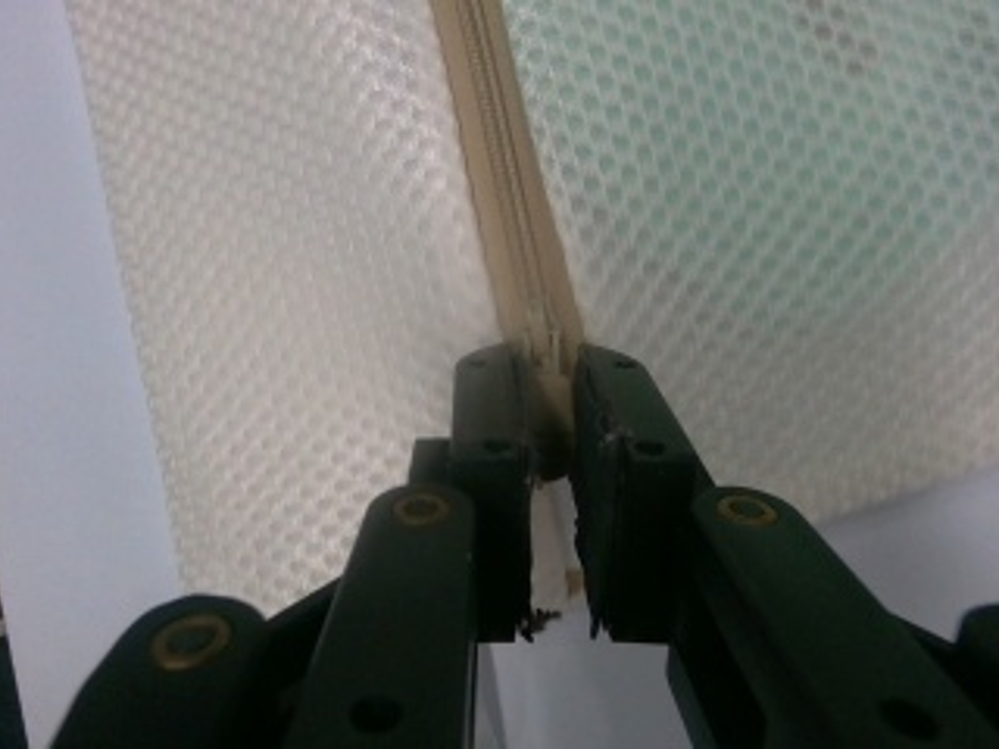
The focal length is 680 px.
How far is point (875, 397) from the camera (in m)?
0.133
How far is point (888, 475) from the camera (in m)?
0.134
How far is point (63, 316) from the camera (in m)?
0.149
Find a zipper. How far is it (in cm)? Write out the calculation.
Location: (497, 154)
Opposite edges: (480, 227), (549, 210)
Apparent size = √((549 - 480)² + (227 - 210)²) = 71 px
True size ≈ 1.2 cm
Depth = focal length · true size / apparent size = 680 · 1.2 / 71 = 11.5 cm
